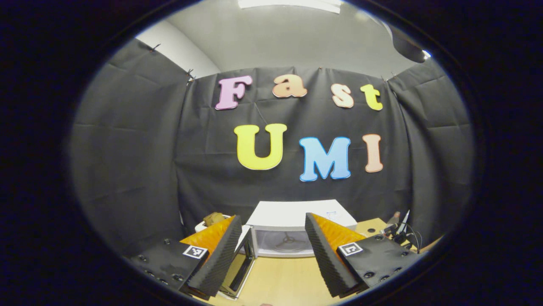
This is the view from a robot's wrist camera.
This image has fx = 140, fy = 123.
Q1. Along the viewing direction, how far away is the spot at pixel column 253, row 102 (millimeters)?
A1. 924 mm.

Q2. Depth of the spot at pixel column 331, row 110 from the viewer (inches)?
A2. 33.8 in.

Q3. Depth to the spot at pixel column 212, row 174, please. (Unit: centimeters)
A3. 85.2 cm.

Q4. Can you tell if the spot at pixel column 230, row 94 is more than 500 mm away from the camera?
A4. Yes.

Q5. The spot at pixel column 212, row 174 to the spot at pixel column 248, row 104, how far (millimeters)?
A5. 623 mm.

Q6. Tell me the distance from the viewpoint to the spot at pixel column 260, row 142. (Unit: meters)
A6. 0.879 m.

